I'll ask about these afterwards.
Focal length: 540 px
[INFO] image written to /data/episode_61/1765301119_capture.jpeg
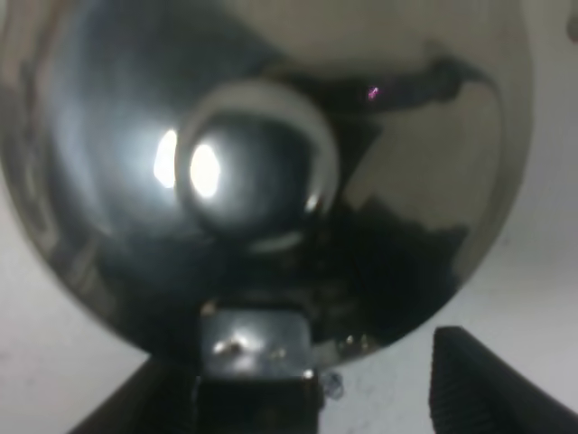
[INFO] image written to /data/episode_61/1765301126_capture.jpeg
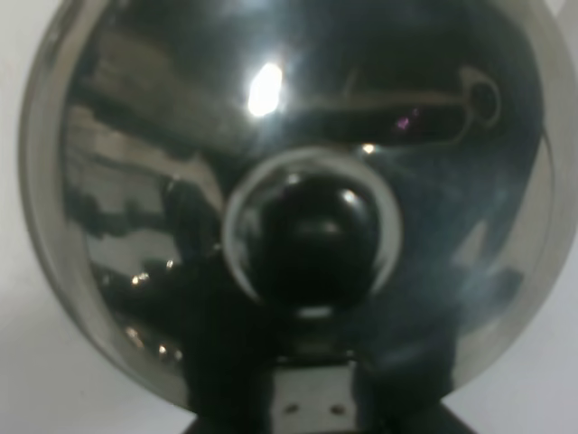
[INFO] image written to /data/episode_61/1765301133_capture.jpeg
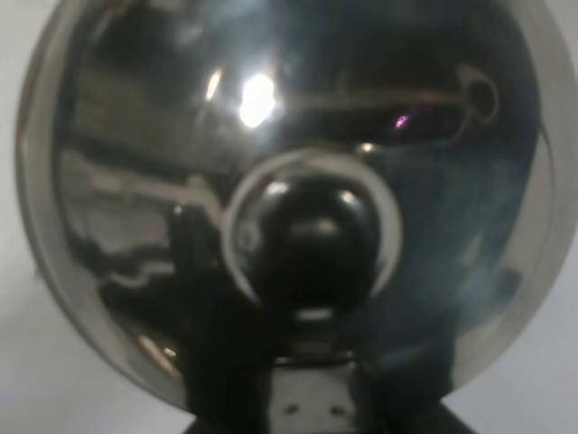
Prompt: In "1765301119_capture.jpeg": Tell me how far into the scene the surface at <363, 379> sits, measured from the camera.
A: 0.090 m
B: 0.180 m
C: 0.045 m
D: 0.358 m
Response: B

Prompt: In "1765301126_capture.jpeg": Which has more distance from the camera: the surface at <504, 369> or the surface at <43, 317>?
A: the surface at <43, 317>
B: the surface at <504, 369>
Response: B

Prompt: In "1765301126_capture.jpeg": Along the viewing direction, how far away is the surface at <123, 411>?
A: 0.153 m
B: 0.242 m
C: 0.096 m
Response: B

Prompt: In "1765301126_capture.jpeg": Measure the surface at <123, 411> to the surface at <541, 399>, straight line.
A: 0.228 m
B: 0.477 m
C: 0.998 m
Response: A

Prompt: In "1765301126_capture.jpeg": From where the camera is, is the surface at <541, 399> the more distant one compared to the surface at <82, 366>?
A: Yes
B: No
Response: A

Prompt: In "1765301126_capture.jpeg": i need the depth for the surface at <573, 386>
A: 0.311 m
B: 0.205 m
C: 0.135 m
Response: A

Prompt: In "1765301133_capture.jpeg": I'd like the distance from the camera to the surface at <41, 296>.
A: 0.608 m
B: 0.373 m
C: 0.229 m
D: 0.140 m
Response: C

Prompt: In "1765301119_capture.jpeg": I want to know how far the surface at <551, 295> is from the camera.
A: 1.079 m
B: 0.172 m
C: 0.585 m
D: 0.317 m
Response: B

